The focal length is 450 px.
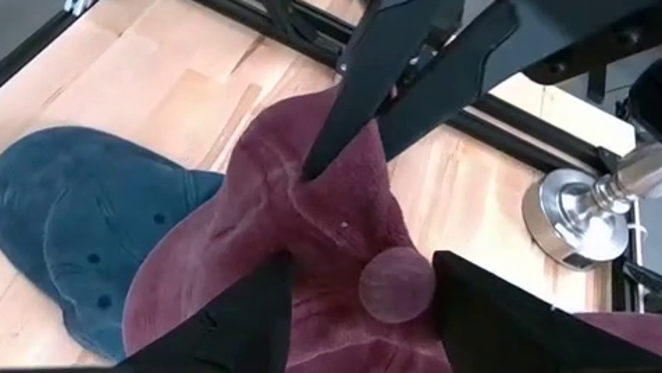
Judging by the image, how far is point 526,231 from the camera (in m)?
0.566

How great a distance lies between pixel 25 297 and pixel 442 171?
46.2 cm

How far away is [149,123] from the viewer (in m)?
0.488

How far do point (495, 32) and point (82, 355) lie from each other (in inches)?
15.62

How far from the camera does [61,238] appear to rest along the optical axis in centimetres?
35.7

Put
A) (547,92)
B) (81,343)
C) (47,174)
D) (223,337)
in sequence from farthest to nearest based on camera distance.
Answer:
(547,92) > (47,174) > (81,343) > (223,337)

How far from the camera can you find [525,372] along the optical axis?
0.066 m

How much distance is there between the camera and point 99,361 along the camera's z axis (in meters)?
0.364

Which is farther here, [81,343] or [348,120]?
[81,343]

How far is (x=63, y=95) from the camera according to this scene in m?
0.474

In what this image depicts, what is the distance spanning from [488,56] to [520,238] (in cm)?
51.0

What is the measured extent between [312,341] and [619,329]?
0.283m

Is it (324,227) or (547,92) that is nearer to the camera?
(324,227)

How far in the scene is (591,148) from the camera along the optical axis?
64.9cm

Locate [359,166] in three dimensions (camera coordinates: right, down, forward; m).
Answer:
(0.006, -0.005, 0.102)

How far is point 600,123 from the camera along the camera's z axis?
70.4cm

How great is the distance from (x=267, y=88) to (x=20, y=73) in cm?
26.7

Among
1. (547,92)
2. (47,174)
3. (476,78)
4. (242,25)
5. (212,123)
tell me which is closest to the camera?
(476,78)

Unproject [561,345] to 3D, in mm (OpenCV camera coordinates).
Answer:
(32, 22, 62)

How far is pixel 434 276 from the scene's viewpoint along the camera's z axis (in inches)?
3.96

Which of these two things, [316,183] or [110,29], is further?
[110,29]

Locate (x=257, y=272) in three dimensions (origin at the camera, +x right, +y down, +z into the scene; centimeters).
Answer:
(-1.5, 1.7, 9.1)
